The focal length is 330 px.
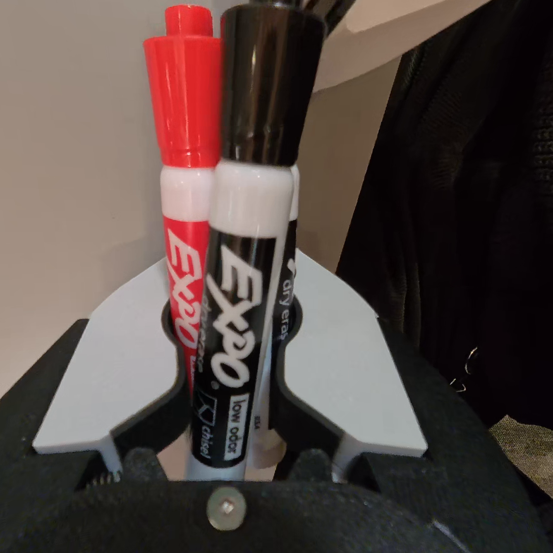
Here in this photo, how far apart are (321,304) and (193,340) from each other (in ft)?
0.13

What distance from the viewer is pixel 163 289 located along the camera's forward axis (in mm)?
101

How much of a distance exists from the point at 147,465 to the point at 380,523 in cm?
3.8

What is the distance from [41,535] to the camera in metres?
0.04

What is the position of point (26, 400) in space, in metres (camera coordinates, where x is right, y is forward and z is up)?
(-0.053, 0.063, -0.026)

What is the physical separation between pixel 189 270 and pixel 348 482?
5.7 centimetres

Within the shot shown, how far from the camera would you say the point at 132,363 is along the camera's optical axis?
0.246 ft

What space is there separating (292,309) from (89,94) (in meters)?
0.12

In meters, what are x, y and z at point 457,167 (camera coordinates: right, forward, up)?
(0.117, 0.243, 0.072)

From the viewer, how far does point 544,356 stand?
8.93 inches

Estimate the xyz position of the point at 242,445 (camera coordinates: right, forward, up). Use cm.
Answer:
(-1.0, 8.7, -4.5)

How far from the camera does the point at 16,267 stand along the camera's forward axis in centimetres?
13.2

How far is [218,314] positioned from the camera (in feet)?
0.24

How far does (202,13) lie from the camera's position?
0.205 ft

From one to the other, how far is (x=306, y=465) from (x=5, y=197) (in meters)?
0.15

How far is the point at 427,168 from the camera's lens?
0.24 m

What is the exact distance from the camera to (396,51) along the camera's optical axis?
3.38 inches
